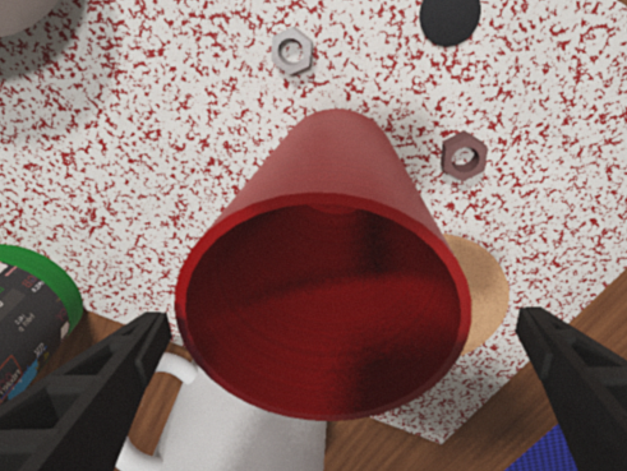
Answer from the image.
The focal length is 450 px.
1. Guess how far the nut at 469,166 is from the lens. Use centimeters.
20.9 centimeters
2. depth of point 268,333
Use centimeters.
16.1 centimeters
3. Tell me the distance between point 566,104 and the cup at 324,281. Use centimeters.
13.5 centimeters
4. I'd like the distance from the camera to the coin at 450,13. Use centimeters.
17.9 centimeters
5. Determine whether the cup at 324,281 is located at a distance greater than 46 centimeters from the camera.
Nope
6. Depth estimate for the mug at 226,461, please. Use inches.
8.3 inches
